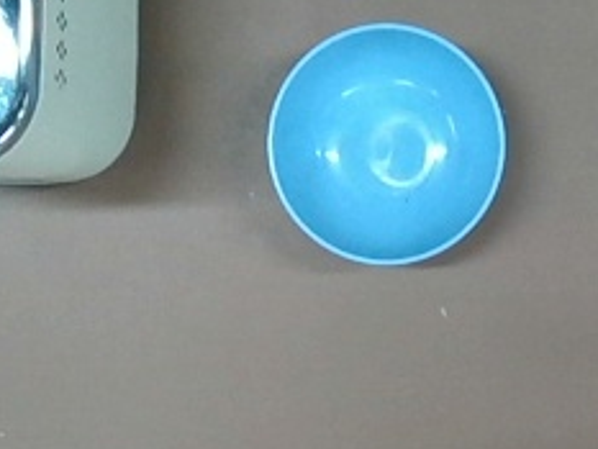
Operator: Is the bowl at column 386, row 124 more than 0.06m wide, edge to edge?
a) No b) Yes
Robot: b
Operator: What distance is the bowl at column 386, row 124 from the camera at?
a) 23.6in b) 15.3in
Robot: a
